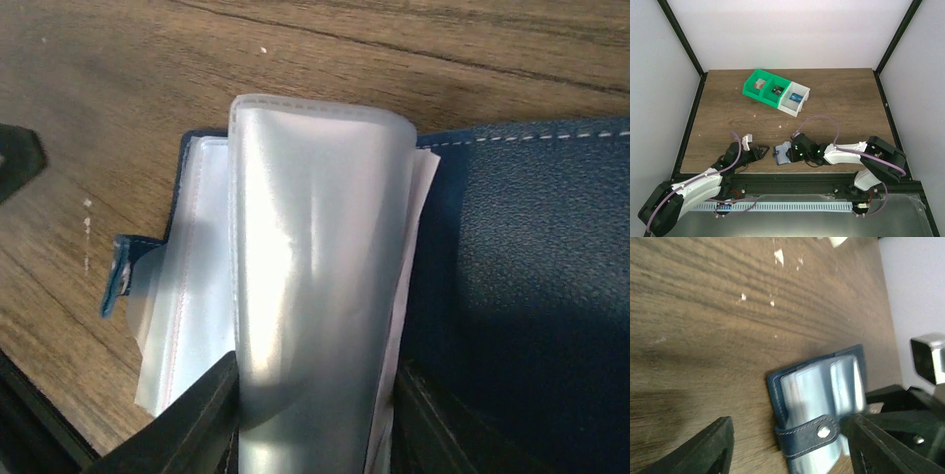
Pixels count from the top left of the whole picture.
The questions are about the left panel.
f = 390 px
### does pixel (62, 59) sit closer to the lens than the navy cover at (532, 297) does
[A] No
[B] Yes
[A]

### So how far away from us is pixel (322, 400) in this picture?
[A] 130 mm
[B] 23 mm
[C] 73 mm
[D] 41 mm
[C]

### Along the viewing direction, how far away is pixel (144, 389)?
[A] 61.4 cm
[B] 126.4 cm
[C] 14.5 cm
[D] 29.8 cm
[C]

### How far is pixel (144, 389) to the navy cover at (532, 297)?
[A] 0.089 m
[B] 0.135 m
[B]

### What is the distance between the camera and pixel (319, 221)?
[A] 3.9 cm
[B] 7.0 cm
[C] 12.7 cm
[B]

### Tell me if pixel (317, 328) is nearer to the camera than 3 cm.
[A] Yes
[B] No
[B]

